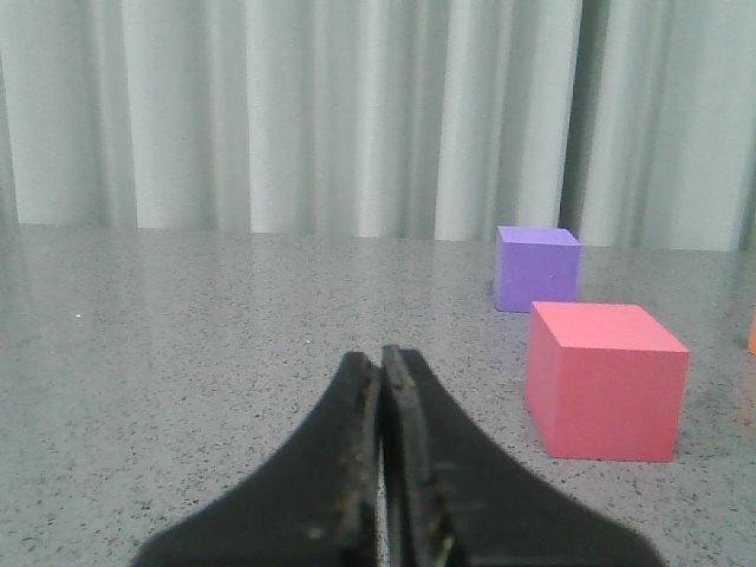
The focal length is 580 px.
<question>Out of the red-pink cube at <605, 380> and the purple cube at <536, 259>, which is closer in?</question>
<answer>The red-pink cube.</answer>
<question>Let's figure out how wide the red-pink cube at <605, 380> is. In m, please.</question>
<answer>~0.081 m.</answer>
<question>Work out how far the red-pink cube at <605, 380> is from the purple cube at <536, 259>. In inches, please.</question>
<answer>~7.8 in.</answer>
